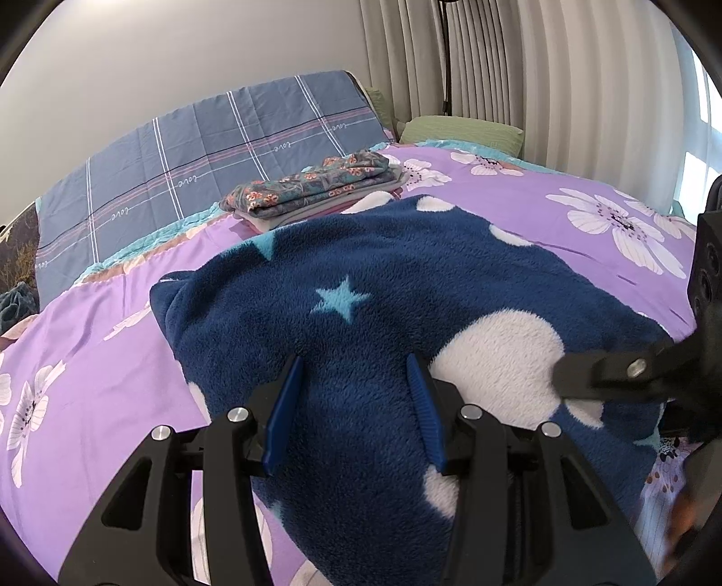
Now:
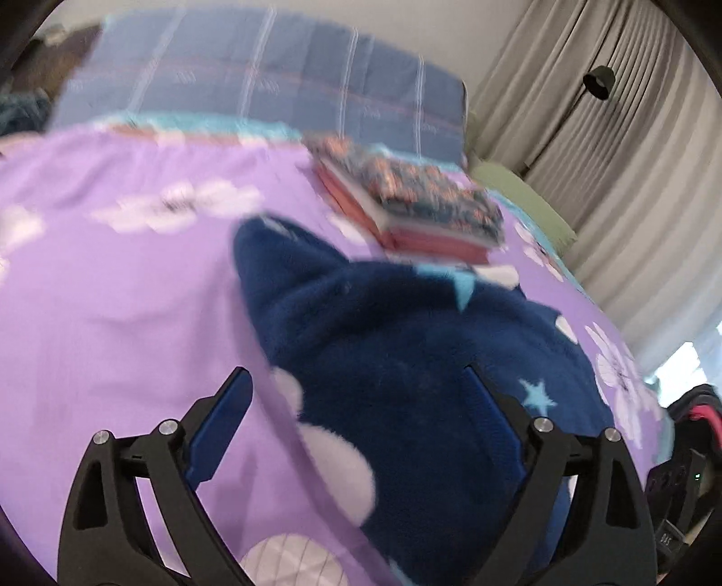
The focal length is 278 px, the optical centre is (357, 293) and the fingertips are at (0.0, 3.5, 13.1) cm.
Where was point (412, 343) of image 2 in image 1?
[228, 302]
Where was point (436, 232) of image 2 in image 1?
[321, 208]
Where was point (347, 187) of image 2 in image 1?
[250, 220]
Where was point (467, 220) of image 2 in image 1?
[345, 182]
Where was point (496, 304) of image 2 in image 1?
[305, 236]
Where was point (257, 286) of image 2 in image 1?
[159, 321]
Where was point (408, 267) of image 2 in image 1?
[219, 254]
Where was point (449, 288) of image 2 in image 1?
[250, 250]
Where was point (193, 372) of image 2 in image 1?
[161, 394]
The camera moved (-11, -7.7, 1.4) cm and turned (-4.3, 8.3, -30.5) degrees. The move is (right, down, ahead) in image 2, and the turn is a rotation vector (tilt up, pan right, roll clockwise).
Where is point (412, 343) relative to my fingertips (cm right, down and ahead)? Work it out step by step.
Match in image 1: (228, 302)
Lens distortion: small
Corrected for the turn = (228, 302) rotated by (4.3, -8.3, 30.5) degrees = (196, 198)
Parallax in x = 196 − 412 = -216 px
Pixels from centre = 196 − 357 = -161 px
Depth = (focal length × move right − pixels from centre × move ahead) ÷ parallax = (278 × (-11) − (-161) × 1.4) ÷ (-216) = (-3058 − (-225.4)) ÷ (-216) = -2832.6 ÷ (-216) = 13.1 cm
Right of the camera ≈ 2.7 cm
Down from the camera ≈ 2.5 cm
Offset = (right, down, depth) − fingertips = (2.7, 2.5, 13.1) − (0.0, 3.5, 13.1) = (2.7, -1.0, 0.0) cm
Would the fingertips close on that exact spot? maybe
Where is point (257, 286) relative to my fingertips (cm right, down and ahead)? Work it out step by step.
Match in image 1: (159, 321)
Lens distortion: too large to triangulate
Estimated depth ≈ 13.7 cm
Right of the camera ≈ -5.1 cm
Down from the camera ≈ -0.4 cm
Offset = (right, down, depth) − fingertips = (-5.1, -0.4, 13.7) − (0.0, 3.5, 13.1) = (-5.1, -3.9, 0.6) cm
Would the fingertips close on that exact spot? no
